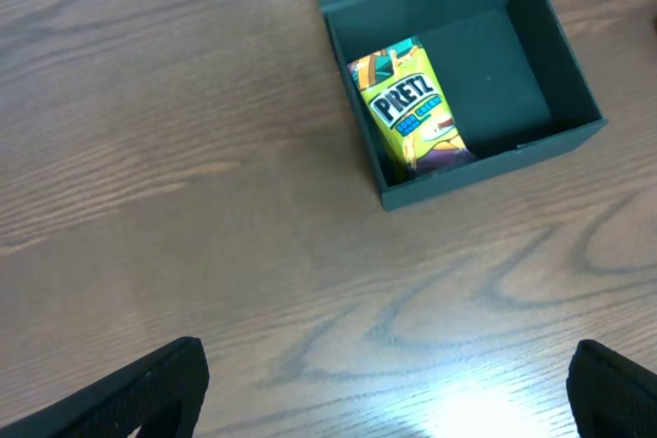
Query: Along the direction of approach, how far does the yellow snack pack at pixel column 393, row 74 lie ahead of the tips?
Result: In the gripper's forward direction, the gap from the tips to the yellow snack pack at pixel column 393, row 74 measures 13.6 inches.
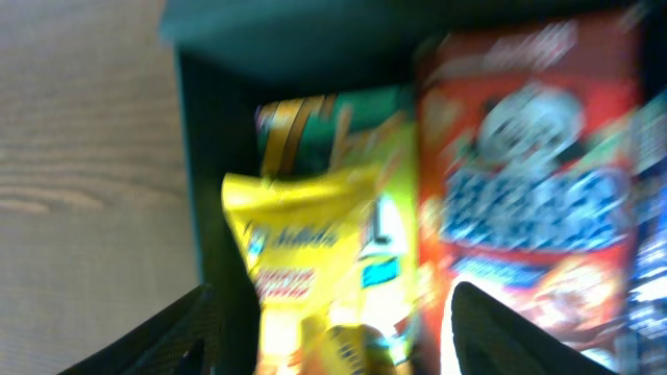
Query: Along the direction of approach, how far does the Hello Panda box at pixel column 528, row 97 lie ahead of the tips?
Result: In the gripper's forward direction, the gap from the tips to the Hello Panda box at pixel column 528, row 97 measures 1.8 inches.
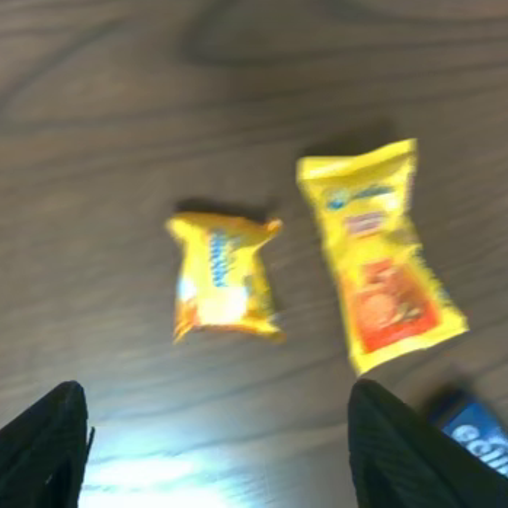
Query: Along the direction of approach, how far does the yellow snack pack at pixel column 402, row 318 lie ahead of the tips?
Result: In the gripper's forward direction, the gap from the tips to the yellow snack pack at pixel column 402, row 318 measures 6.1 inches.
